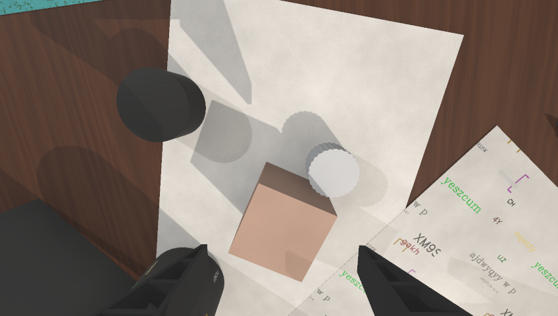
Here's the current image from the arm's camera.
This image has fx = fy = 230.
Query: I need to know: is the block at pixel (283,224) nearer the camera than the point at (478,274) is? Yes or no?
Result: Yes
Query: Not the pixel distance, the real one: how far is the block at pixel (283,224) from the cap at pixel (331,170)?
Result: 5.4 centimetres
Query: Does the cap at pixel (331,170) lie beyond 30 centimetres of the camera? Yes or no?
Result: No
Query: The point at (413,16) is how far from the cylinder at pixel (160,104)?
Result: 19.6 centimetres
